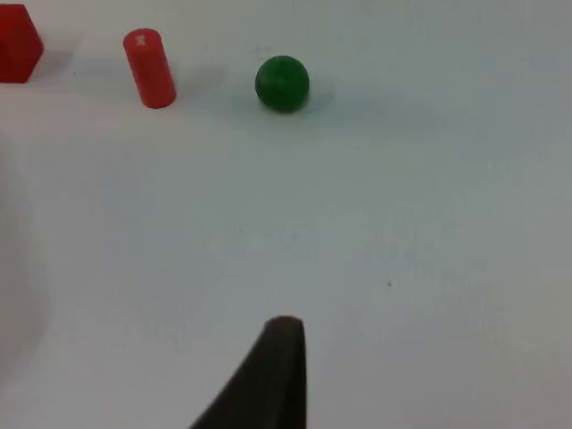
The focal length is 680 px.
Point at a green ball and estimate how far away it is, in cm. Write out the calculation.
Position in the image: (280, 83)
Opposite edges: (282, 56), (282, 111)
Size in the image = 111 − 56 = 55 px
Actual size ≈ 4.4 cm
Distance from the camera = focal length × actual size ÷ size in the image = 680 × 4.4 ÷ 55 = 54.4 cm
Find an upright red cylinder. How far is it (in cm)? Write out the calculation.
Position in the image: (148, 68)
Opposite edges: (138, 29), (163, 108)
Size in the image = √((163 − 138)² + (108 − 29)²) = 83 px
Actual size ≈ 6.6 cm
Distance from the camera = focal length × actual size ÷ size in the image = 680 × 6.6 ÷ 83 = 54.1 cm
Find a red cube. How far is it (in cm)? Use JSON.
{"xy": [7, 41], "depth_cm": 55.8}
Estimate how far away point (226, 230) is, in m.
0.476
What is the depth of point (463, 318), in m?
0.425
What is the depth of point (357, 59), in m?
0.596
